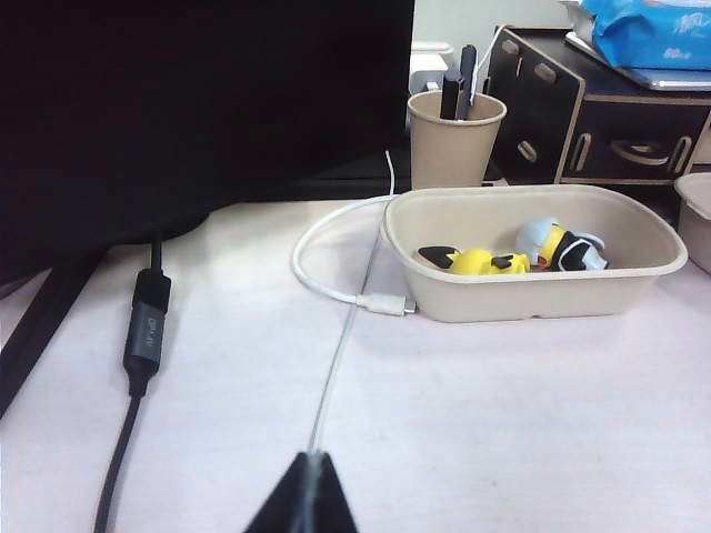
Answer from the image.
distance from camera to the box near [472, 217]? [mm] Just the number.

385

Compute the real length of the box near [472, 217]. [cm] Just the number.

17.7

